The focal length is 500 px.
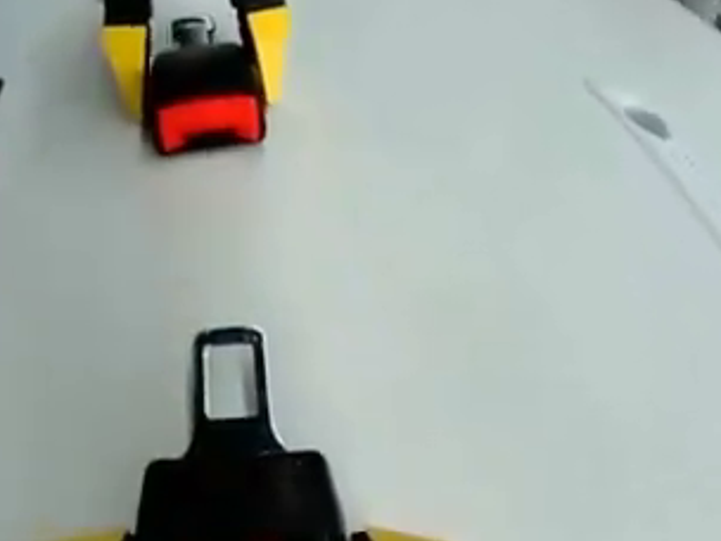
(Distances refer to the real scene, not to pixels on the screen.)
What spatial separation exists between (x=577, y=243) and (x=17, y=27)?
0.431 metres

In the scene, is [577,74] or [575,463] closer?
[575,463]

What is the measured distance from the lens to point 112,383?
13.9 centimetres

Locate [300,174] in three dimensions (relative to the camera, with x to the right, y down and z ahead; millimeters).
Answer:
(-25, -41, 210)

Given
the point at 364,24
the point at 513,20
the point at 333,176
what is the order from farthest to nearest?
the point at 513,20 → the point at 364,24 → the point at 333,176

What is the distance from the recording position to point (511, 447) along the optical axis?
14.7 centimetres

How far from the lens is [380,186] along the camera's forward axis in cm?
21.3

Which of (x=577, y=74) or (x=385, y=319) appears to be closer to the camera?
(x=385, y=319)

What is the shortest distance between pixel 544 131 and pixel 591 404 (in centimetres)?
16.2

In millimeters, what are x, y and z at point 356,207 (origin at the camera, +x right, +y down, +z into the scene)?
(-1, -25, 202)

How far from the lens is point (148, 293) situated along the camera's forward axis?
0.162m

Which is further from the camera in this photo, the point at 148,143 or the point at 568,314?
the point at 148,143

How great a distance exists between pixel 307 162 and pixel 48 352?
5.22 inches

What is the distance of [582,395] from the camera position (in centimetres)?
16.3

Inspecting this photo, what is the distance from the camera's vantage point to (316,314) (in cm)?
16.7

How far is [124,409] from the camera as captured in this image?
0.440 ft

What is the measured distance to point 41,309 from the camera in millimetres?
151

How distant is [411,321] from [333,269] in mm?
34

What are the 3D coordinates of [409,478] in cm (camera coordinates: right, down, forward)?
(1.6, 5.9, 13.6)

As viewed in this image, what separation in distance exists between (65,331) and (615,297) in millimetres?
215

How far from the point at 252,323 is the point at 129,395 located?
0.046m

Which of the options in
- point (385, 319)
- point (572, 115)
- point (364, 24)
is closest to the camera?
point (385, 319)

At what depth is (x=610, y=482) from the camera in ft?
0.472
